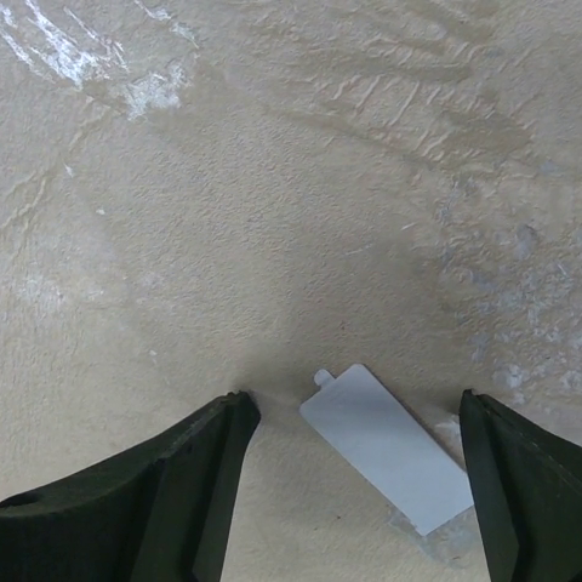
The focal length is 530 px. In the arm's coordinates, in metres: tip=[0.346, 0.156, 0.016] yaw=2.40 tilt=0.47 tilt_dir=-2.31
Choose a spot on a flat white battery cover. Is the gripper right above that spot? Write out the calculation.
Flat white battery cover: pixel (386, 448)
Where the gripper would land: (355, 385)
Offset right in the image ≈ 0.010 m
Offset up in the image ≈ -0.021 m
Image right, in the arm's axes = (cos(yaw), sin(yaw)) = (cos(2.40), sin(2.40)) = (-0.737, 0.675)
Image up, in the arm's axes = (-sin(yaw), cos(yaw)) = (-0.675, -0.737)
Move = offset right × image right + offset up × image up = 0.010 × (-0.737, 0.675) + (-0.021) × (-0.675, -0.737) = (0.007, 0.022) m
Target = tip + move = (0.346, 0.156) + (0.007, 0.022) = (0.353, 0.178) m
Length of the move = √(0.007² + 0.022²) = 0.023 m
Lined up (within 0.02 m)? 0.023 ≥ 0.02, so no
